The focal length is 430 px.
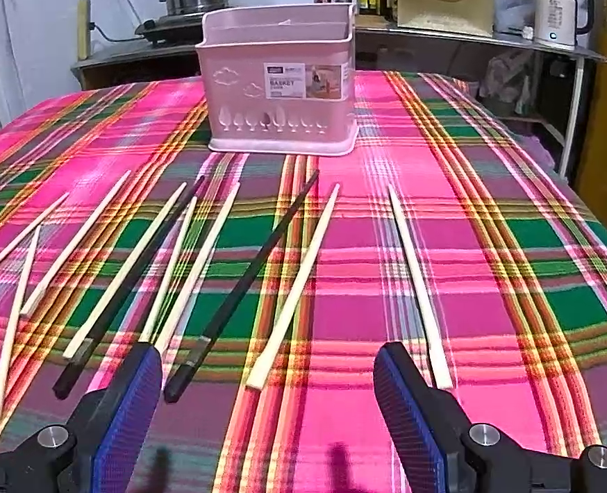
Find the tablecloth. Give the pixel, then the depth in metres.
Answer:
(510, 264), 0.254 metres

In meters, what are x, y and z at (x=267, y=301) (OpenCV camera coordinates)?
(-0.020, 0.030, 0.237)

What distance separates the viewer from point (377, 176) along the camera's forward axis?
356 mm

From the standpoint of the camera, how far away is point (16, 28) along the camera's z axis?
0.970m

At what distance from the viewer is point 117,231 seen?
0.987ft

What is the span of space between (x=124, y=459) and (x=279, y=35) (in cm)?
39.5

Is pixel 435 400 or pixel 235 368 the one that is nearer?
pixel 435 400

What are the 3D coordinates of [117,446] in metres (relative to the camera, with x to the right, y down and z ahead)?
(-0.036, 0.040, 0.073)

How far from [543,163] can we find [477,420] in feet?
1.005

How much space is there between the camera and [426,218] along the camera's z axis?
0.300 m

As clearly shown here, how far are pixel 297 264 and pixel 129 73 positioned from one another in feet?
4.860

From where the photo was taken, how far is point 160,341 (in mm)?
212

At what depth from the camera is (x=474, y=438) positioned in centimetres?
7.4

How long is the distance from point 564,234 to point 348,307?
182mm

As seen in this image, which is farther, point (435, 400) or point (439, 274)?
point (439, 274)

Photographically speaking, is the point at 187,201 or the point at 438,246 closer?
the point at 438,246

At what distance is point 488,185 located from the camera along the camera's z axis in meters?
0.340

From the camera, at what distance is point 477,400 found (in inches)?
6.94
